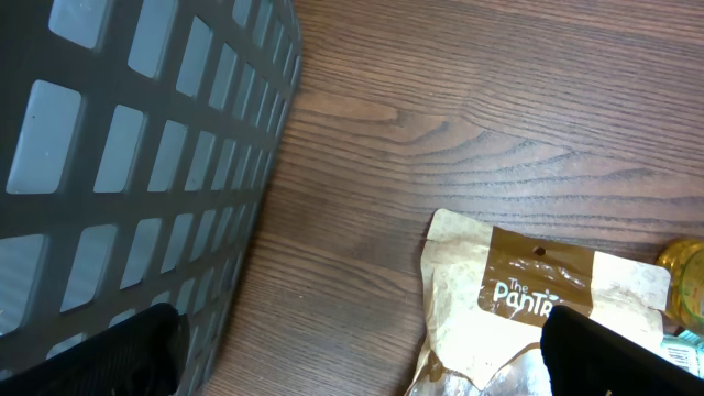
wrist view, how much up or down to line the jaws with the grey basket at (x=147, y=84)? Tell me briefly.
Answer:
Nudge it 5.6 centimeters up.
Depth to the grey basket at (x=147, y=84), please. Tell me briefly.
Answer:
Roughly 11.2 centimeters from the viewpoint.
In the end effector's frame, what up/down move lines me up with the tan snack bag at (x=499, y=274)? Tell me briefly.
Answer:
Shift 7.9 centimeters down.
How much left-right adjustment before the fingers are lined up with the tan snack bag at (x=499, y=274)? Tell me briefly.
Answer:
My estimate is 9.9 centimeters right.
